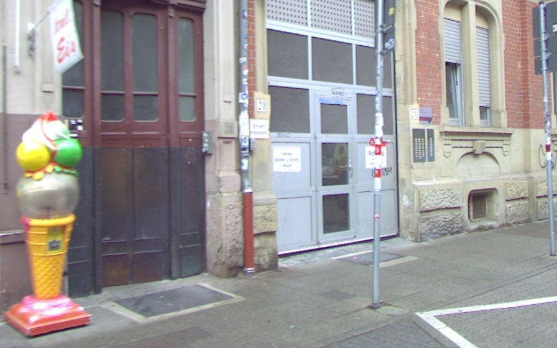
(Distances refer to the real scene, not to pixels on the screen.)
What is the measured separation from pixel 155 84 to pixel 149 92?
0.13 m

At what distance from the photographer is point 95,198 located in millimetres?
5739

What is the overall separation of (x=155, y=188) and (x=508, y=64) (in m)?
8.03

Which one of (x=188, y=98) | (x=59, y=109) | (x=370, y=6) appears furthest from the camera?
(x=370, y=6)

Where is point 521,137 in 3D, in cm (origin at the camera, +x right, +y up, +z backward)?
(452, 67, -1174)

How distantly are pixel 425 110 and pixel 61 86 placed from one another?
6014 mm

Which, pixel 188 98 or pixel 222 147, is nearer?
pixel 222 147

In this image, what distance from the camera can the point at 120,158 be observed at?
609cm

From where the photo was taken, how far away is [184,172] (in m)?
6.50

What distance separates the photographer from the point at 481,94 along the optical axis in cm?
1123

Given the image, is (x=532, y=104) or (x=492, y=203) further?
(x=532, y=104)

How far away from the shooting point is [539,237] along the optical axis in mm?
9681

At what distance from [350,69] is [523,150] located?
5.05 metres

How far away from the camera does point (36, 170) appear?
4548mm

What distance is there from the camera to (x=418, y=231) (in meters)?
9.29

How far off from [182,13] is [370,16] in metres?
4.24

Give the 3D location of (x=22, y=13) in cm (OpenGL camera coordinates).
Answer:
(-221, 133, -498)

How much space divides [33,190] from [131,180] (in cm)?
169

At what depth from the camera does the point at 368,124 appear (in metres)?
9.09

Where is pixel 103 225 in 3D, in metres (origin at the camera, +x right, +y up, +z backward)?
(-1.76, -0.50, -5.99)

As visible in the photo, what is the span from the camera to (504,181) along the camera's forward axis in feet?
36.8

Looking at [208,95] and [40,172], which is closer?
[40,172]

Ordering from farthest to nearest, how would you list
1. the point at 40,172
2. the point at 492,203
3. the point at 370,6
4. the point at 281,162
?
the point at 492,203, the point at 370,6, the point at 281,162, the point at 40,172
